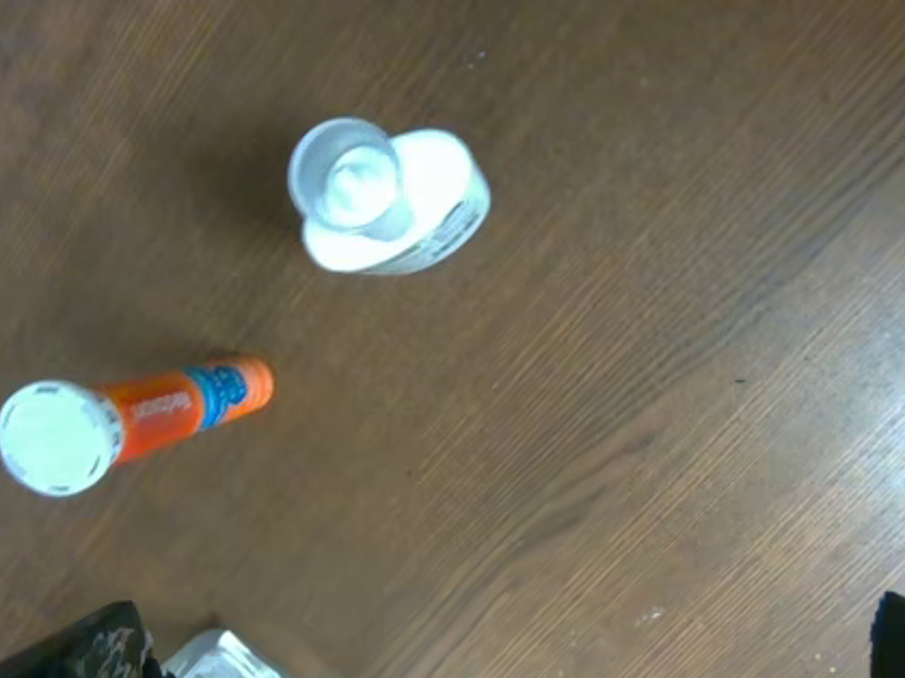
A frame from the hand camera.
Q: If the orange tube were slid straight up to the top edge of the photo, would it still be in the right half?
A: no
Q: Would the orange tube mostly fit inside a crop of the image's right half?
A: no
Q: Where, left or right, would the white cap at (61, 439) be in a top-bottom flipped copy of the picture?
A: left
